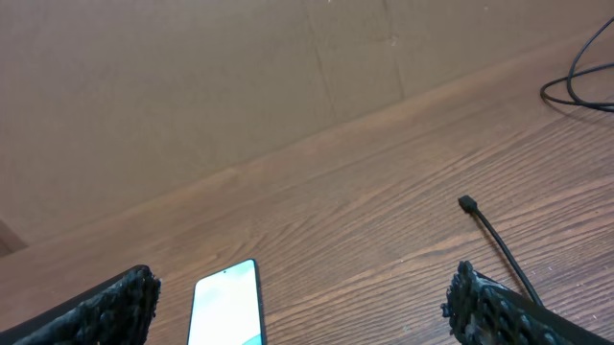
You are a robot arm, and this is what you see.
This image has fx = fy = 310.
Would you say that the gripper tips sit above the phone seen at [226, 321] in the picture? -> yes
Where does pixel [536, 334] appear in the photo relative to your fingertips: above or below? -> below
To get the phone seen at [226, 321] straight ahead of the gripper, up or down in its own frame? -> down
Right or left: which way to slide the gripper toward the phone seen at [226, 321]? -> left
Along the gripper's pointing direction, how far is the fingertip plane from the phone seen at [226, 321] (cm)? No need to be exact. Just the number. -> 13
